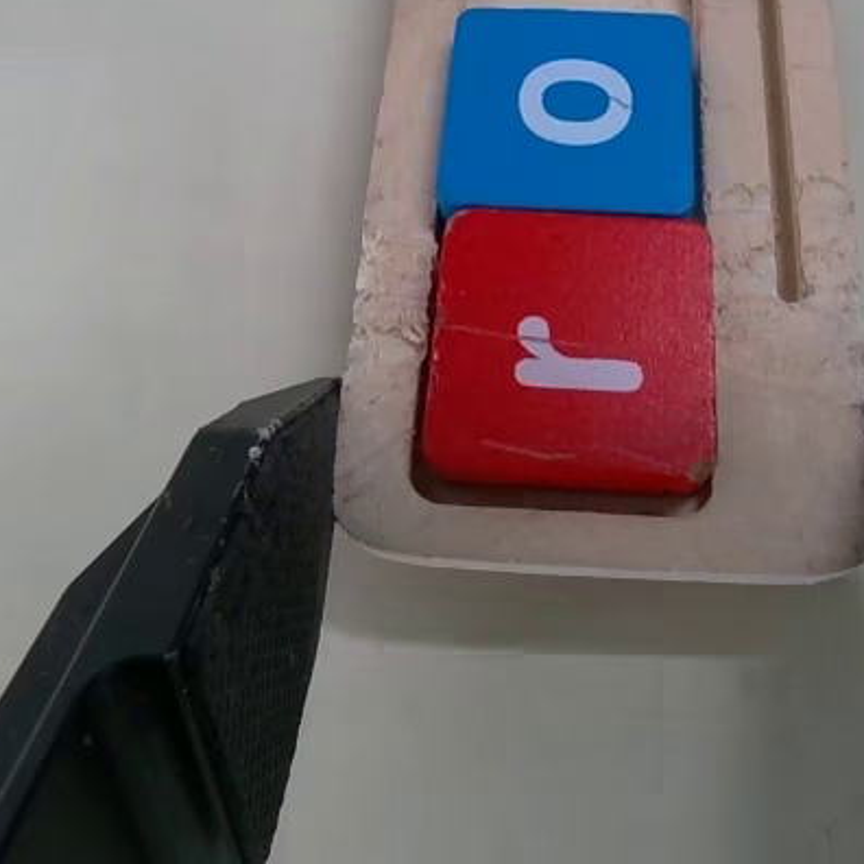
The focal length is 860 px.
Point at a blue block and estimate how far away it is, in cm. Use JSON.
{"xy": [570, 101], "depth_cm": 10.2}
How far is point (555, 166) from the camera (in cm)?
9.8
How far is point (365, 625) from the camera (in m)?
0.098
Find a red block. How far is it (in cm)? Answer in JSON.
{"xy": [574, 378], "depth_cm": 9.1}
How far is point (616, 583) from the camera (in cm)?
10.0
